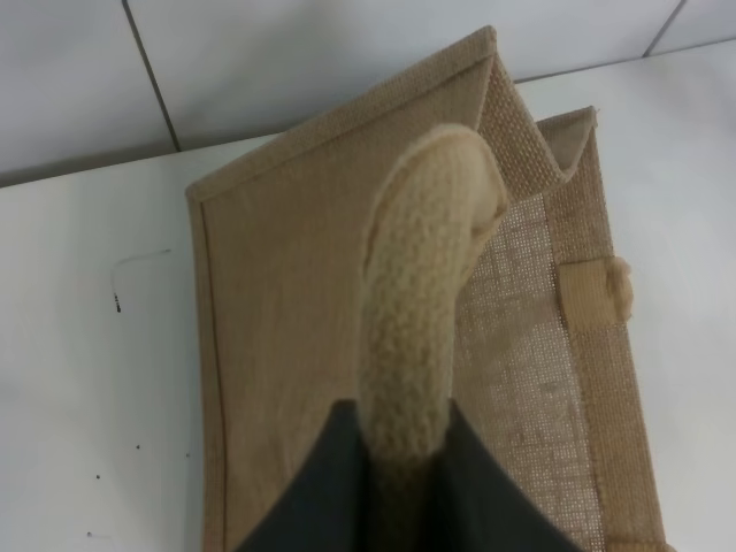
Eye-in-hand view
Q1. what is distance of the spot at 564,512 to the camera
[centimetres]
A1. ~43.3 cm

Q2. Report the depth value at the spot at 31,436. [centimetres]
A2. ~48.2 cm

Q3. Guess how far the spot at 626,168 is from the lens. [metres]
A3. ~0.578 m

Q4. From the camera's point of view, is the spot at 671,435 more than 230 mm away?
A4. yes

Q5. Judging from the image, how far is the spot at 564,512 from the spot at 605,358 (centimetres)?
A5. ~9.9 cm

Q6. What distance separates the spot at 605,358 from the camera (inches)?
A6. ~17.6 in

